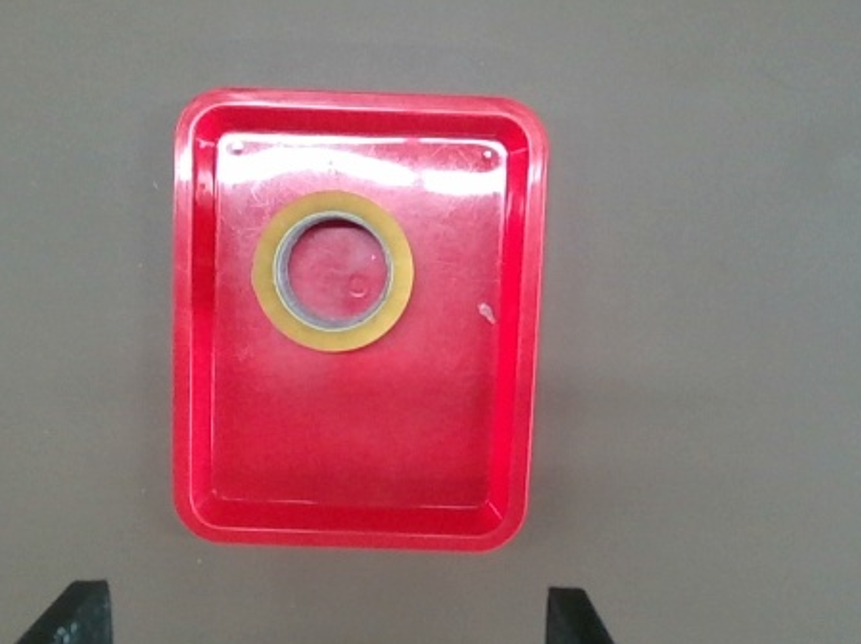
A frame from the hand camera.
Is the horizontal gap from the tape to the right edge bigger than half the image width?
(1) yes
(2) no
1
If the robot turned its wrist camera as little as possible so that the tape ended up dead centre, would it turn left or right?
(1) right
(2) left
2
